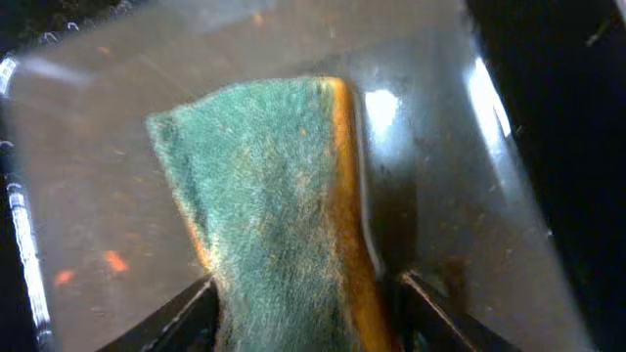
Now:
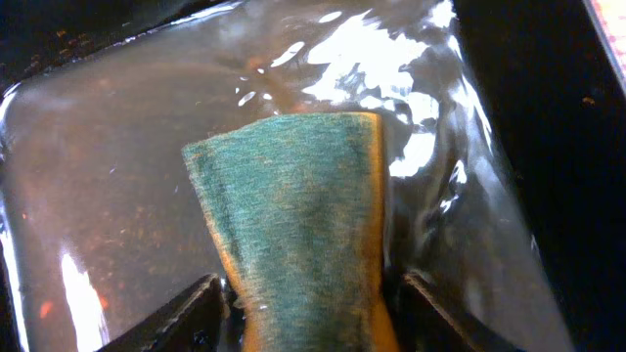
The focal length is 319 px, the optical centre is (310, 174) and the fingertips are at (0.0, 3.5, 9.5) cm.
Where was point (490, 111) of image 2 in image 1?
[491, 66]
